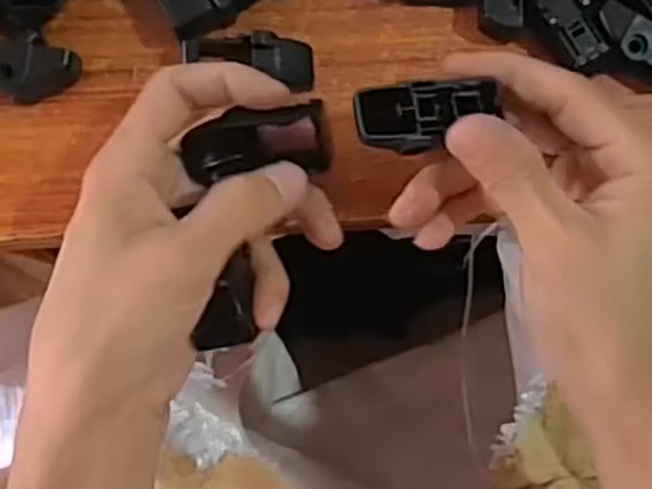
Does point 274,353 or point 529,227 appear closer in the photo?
point 529,227

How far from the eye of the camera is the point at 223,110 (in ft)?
0.92

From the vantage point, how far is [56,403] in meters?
0.25

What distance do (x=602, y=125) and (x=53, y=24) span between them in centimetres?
21.0

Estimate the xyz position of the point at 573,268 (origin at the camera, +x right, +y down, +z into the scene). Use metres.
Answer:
(0.074, 0.007, 0.241)

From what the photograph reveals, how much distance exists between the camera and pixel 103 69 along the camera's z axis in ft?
1.04

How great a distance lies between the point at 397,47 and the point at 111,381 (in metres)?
0.17

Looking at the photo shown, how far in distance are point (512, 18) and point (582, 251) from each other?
115mm

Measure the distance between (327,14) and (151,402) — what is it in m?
0.16

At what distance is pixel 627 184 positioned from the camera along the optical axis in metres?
0.24

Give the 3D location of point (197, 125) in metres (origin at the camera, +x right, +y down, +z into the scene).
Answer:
(-0.043, -0.041, 0.279)

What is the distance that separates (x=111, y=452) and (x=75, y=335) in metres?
0.04

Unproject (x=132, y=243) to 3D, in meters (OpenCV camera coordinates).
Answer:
(-0.057, -0.001, 0.245)

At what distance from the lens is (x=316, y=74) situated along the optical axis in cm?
32.0

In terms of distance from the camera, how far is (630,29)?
309mm

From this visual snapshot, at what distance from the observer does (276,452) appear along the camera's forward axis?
0.49 m

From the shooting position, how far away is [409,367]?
0.59 m

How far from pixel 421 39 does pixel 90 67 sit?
0.13 m

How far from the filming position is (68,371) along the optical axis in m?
0.24
